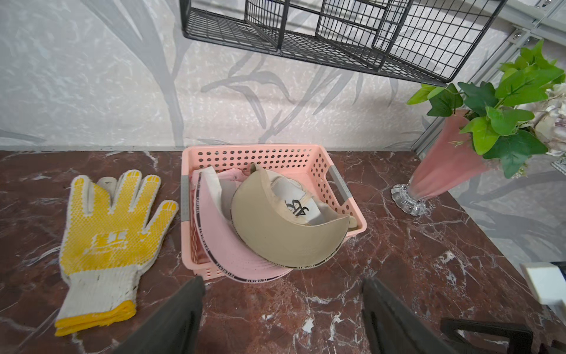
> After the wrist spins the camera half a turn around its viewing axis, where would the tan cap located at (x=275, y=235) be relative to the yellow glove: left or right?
Left.
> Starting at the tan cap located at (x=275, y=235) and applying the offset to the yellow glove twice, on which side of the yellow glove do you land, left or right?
Left.
